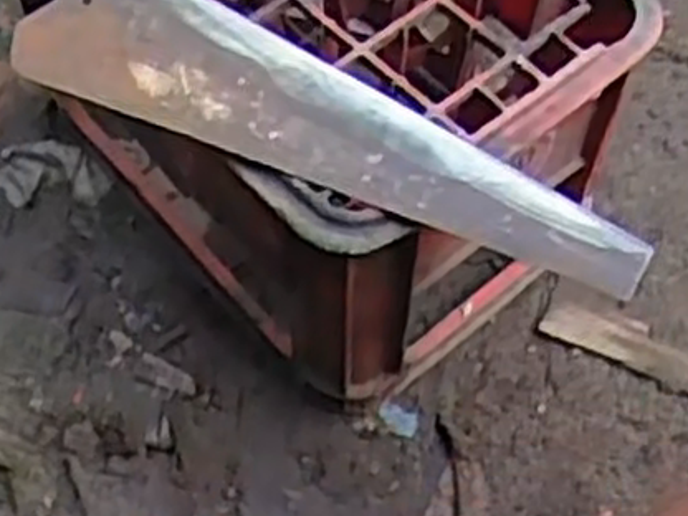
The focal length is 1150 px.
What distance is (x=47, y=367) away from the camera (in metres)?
0.844

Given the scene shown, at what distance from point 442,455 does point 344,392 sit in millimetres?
81

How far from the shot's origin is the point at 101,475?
809mm

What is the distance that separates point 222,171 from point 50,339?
0.268 metres

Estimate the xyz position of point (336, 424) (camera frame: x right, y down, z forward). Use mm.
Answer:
(-6, 117, 819)

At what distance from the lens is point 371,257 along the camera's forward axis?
63.2cm

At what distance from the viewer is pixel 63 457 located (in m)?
0.814

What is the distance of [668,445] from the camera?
2.586 ft

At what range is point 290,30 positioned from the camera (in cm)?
67.5

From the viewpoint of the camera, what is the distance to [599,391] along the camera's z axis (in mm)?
811

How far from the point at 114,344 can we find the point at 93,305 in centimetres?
3.6

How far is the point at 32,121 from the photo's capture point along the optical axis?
89.3cm

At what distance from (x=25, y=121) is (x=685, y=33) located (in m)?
0.516

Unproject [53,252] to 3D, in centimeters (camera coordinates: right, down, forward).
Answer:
(-22.3, -0.5, 87.5)

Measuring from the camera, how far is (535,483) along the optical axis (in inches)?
31.13

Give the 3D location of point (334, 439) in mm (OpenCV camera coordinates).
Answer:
(-8, 127, 816)
